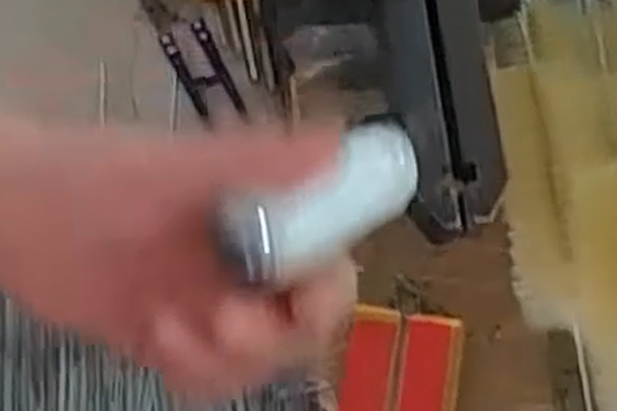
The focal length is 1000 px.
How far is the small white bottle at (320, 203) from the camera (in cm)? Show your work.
Opposite edges: (227, 259), (416, 155)
Actual size ≈ 6.5 cm
Size in pixels = √((416 − 227)² + (259 − 155)²) = 216 px
Depth = focal length × actual size / size in pixels = 1000 × 6.5 / 216 = 30.1 cm
